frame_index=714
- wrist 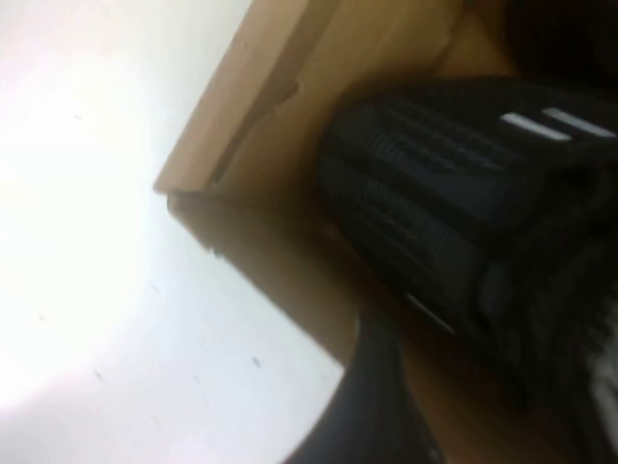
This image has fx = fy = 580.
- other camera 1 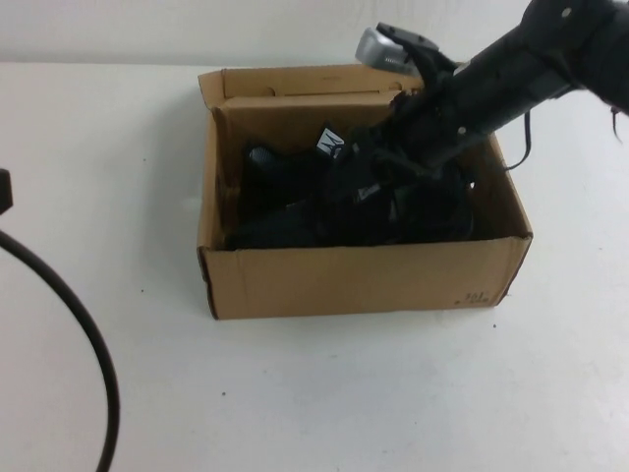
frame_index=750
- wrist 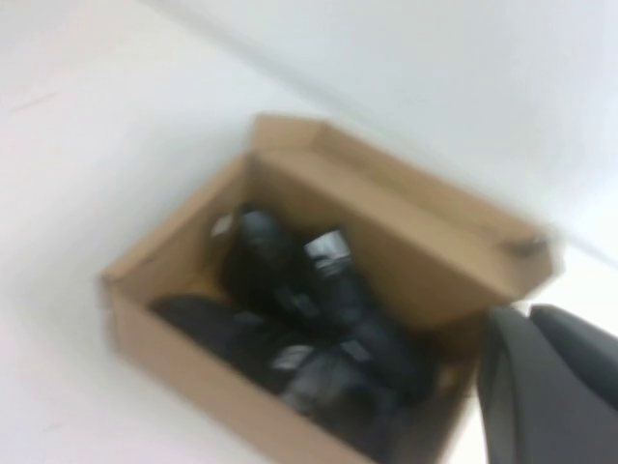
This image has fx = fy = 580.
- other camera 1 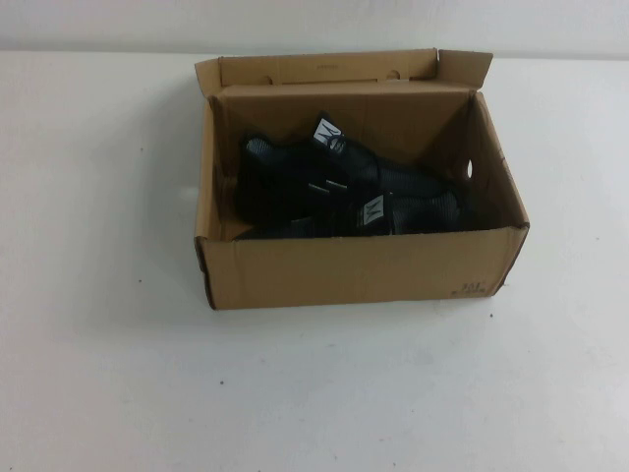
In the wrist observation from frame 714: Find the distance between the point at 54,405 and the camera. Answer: 43.2cm.
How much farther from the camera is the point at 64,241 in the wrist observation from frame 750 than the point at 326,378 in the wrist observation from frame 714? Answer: 35.4cm.
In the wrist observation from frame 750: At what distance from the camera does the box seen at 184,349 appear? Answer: 48.0cm.
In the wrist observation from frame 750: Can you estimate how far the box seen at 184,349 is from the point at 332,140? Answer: 39.8cm.
